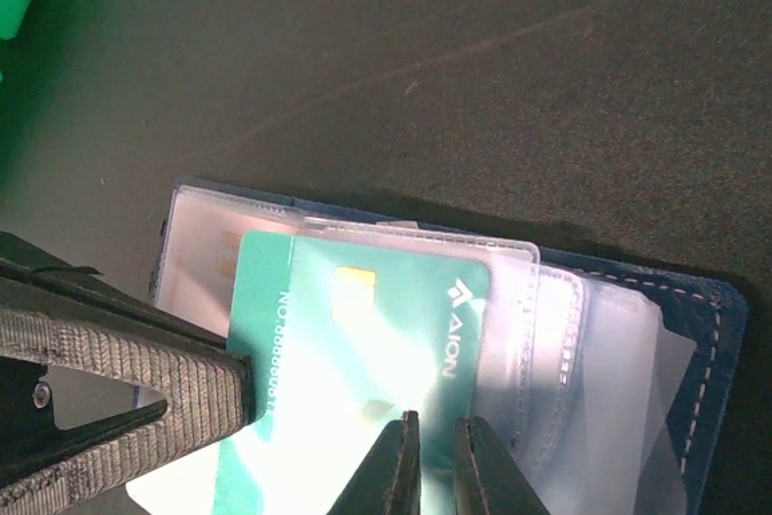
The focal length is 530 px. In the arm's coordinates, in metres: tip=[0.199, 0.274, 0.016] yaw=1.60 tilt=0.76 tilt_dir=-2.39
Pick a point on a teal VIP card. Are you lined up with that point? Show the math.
Teal VIP card: pixel (357, 336)
Spot straight below the gripper: (441, 445)
Error right in the image ≈ -0.016 m
Error up in the image ≈ 0.020 m
Image right, in the arm's axes = (cos(yaw), sin(yaw)) = (cos(1.60), sin(1.60)) = (-0.029, 1.000)
Image up, in the arm's axes = (-sin(yaw), cos(yaw)) = (-1.000, -0.029)
Move = error right * image right + error up * image up = -0.016 * (-0.029, 1.000) + 0.020 * (-1.000, -0.029) = (-0.020, -0.017) m
Goal = tip + move = (0.199, 0.274) + (-0.020, -0.017) = (0.179, 0.257) m
Length of the move = sqrt((-0.020)^2 + (-0.017)^2) = 0.026 m
Lined up (within 0.02 m)? 0.026 >= 0.02, so no
